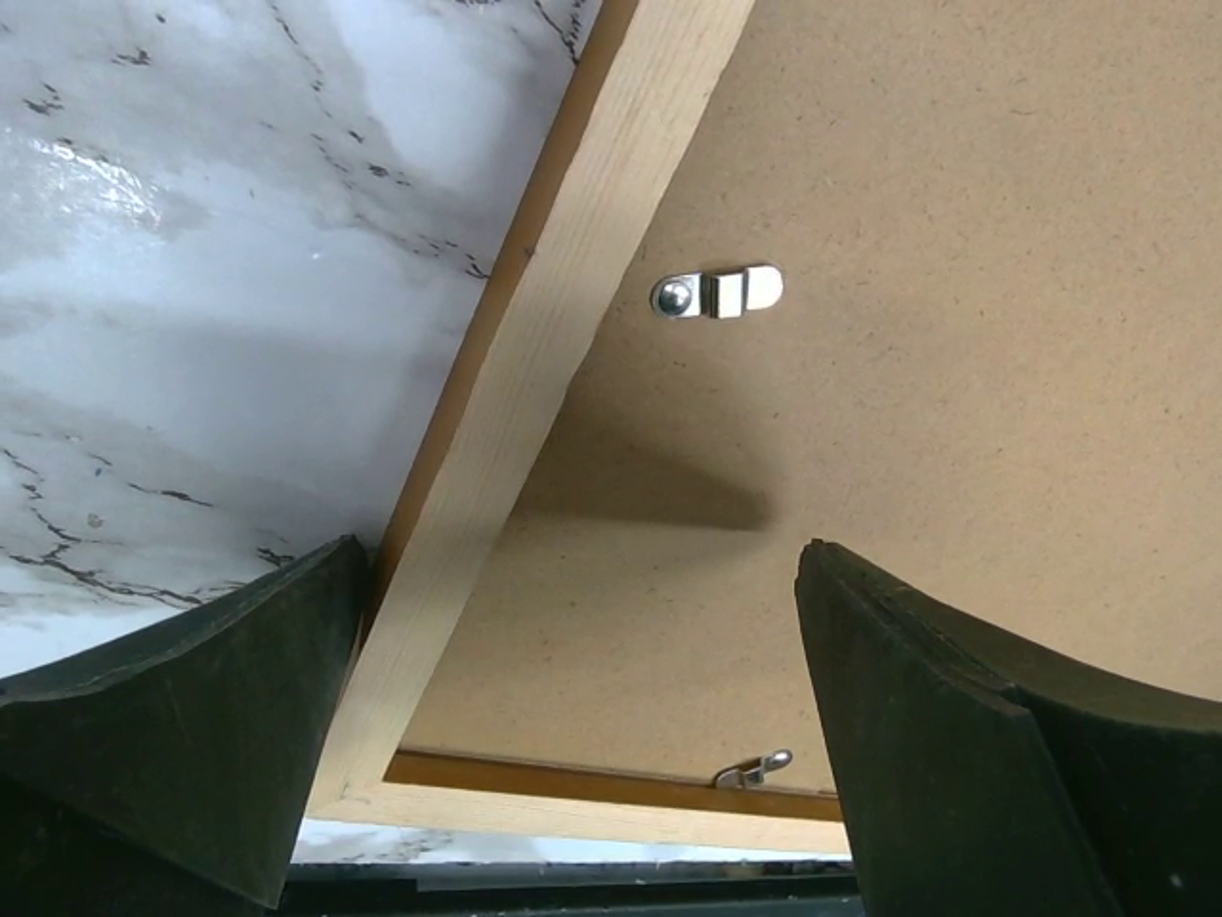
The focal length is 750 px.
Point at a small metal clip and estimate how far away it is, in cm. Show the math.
Pixel: (749, 774)
Edges: (716, 786), (791, 759)
Size in pixels = √((791 - 716)² + (786 - 759)²) = 80 px
Real size ≈ 2.3 cm
Distance from the camera = focal length · real size / size in pixels = 750 · 2.3 / 80 = 21.6 cm
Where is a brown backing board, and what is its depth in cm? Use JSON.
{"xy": [978, 386], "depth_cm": 16.1}
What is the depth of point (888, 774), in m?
0.101
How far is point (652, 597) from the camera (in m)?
0.172
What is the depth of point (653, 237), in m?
0.128
